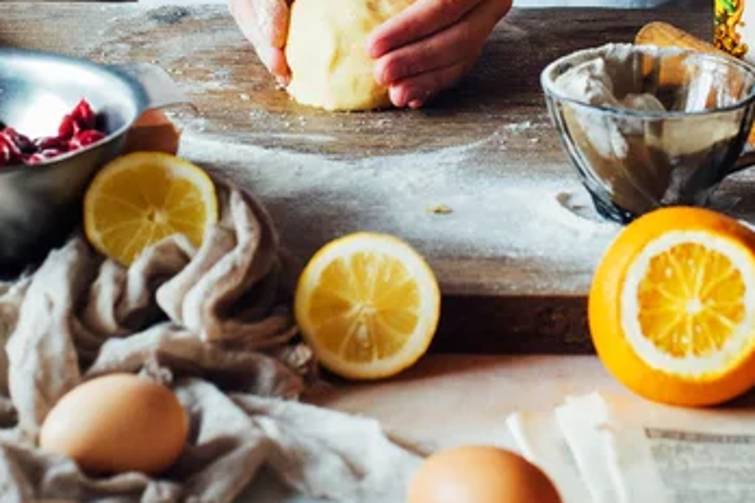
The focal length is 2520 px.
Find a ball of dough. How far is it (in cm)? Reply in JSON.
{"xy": [341, 40], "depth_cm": 128.2}
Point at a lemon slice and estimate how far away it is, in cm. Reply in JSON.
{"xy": [367, 306], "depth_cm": 103.8}
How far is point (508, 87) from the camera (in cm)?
132.2
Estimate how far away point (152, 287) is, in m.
1.03
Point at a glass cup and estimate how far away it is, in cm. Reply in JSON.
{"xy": [658, 124], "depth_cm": 108.7}
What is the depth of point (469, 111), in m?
1.29
